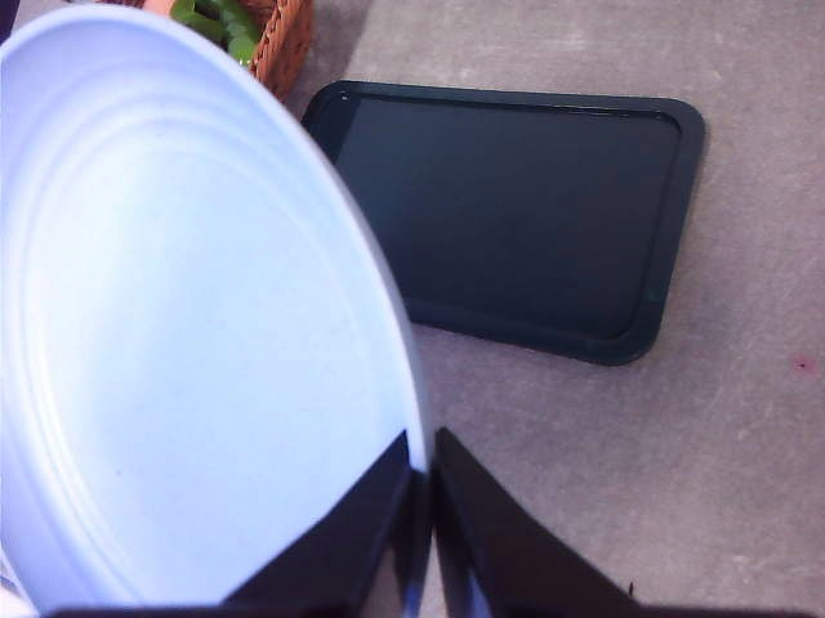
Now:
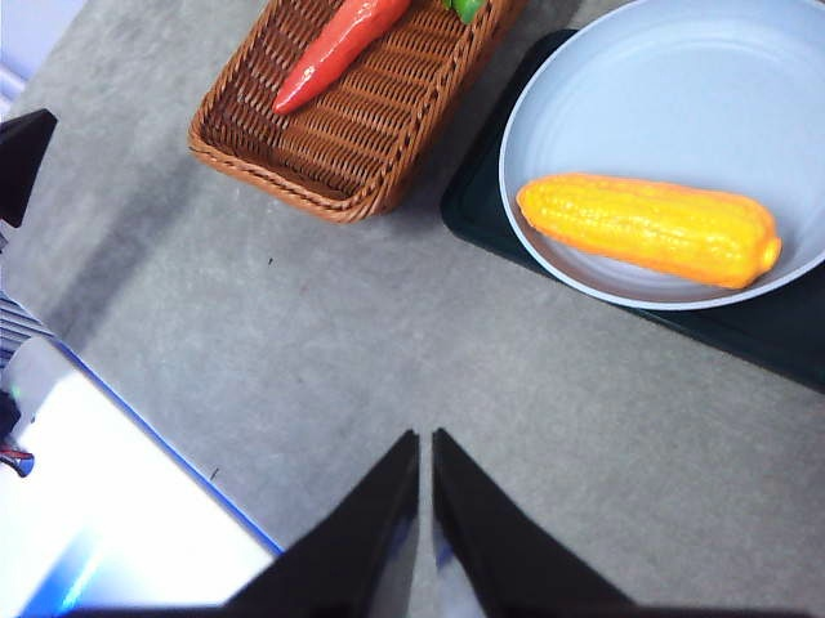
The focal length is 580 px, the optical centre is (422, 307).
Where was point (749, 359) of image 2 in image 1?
[532, 347]
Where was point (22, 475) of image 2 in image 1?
out of view
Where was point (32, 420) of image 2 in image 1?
out of view
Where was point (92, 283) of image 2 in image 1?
out of view
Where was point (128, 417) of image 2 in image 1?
out of view
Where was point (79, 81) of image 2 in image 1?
out of view
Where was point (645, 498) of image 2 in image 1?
hidden
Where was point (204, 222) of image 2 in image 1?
hidden
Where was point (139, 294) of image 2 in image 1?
out of view
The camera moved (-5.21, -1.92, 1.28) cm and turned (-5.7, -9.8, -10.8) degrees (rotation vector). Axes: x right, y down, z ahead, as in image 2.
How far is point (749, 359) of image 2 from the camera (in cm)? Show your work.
In image 1: (532, 347)
Lens distortion: small
Corrected for the turn = (532, 347) rotated by (5.7, 9.8, 10.8) degrees = (634, 320)
Shift in x = 634 - 749 = -115 px
Pixels from centre = 634 - 422 = 212 px
Depth = (focal length * move right - pixels from centre * move ahead) / shift = (580 * (-5.21) - 212 * 1.28) / (-115) = (-3021.8 - 271.36) / (-115) = -3293.16 / (-115) = 28.6 cm
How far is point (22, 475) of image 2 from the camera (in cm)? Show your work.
In image 1: out of view, so can't triangulate
Depth by eye: about 46.4 cm
